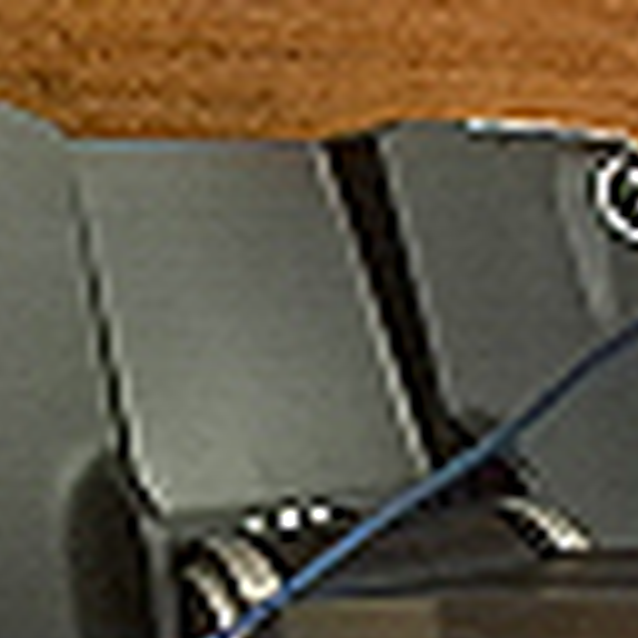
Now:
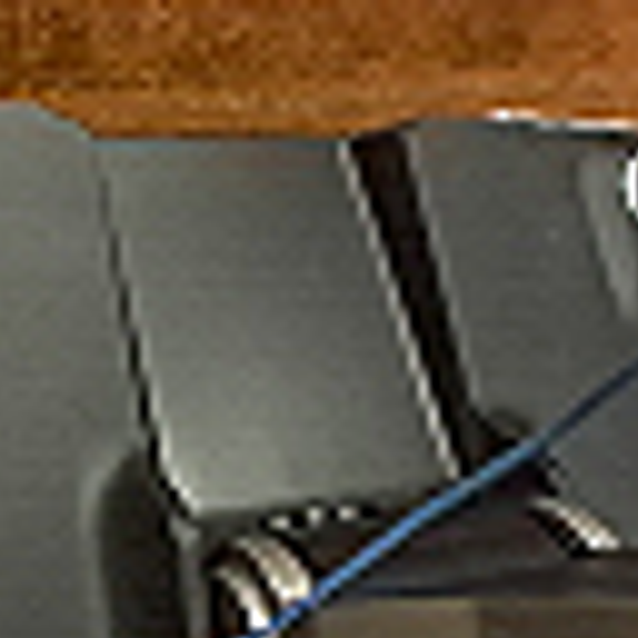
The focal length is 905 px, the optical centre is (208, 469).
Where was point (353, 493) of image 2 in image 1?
[325, 493]
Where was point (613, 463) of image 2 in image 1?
[585, 453]
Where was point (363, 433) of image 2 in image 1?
[335, 423]
